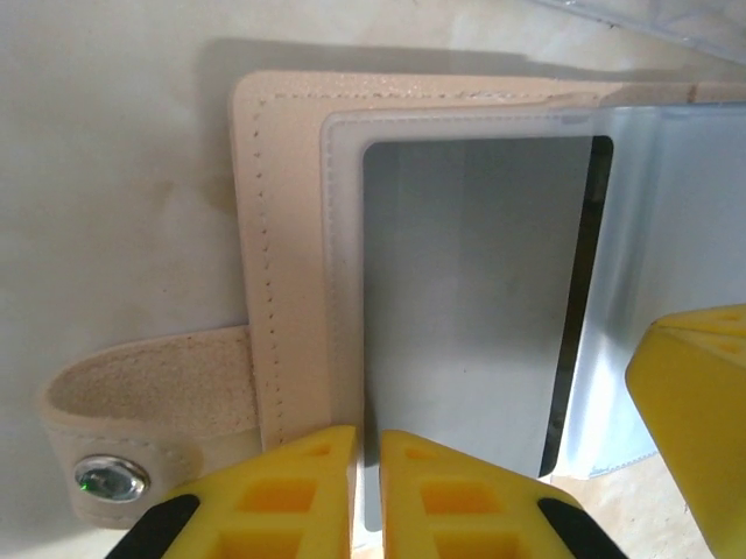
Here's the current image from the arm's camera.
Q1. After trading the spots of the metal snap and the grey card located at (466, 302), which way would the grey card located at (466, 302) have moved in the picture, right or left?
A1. left

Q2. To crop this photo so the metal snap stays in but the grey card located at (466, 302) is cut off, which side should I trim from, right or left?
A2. right

